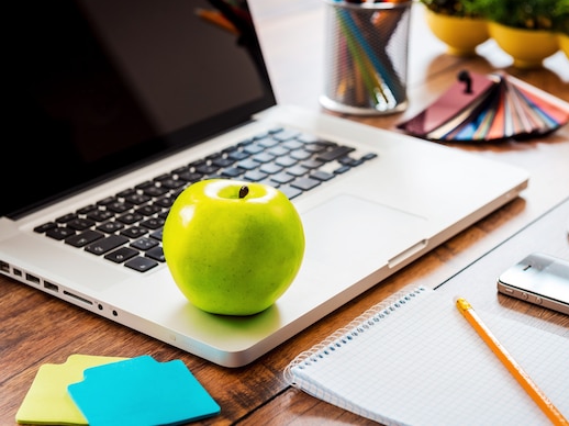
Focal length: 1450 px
> Tell me the distance from the viewpoint to the green apple. No need to be exact.
About 0.82 meters.
> Which one is farther, camera-wise: the paint sample card or the laptop keyboard?
Farther: the paint sample card
> What's the camera depth reading for the surface at column 486, row 276? No need to be exact.
Approximately 0.92 meters.
> Which is farther from the spot the photo was taken from, the mesh pencil holder or the surface at column 44, row 127?
The mesh pencil holder, by depth.
> Is the surface at column 452, row 189 less than 0.5 meters from the camera?
No
> Can you tell how far the surface at column 558, row 36 is from the camera? No need to be exact.
I'd estimate 1.26 meters.
